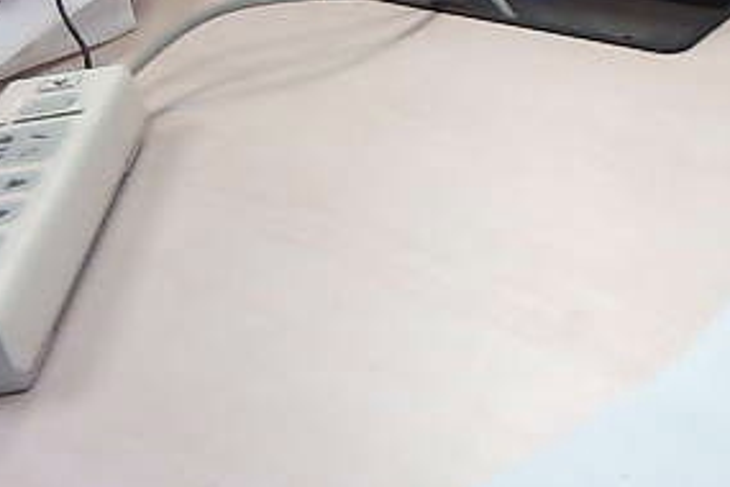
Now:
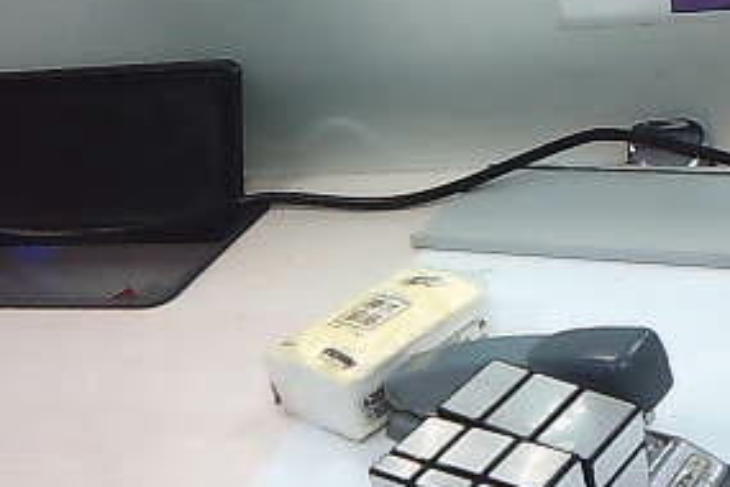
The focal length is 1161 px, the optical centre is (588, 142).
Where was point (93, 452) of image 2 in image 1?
[624, 173]
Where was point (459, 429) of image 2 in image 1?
out of view
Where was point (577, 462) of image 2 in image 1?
out of view
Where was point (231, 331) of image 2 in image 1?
out of view
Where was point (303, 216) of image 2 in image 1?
out of view
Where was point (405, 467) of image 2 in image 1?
out of view
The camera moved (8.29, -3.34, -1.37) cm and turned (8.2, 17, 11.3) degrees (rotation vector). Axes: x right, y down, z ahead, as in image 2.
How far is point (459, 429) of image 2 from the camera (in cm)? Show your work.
In image 1: out of view, so can't triangulate
Depth by eye: about 34.4 cm
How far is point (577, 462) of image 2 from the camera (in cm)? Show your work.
In image 1: out of view, so can't triangulate
Depth by eye: about 32.3 cm
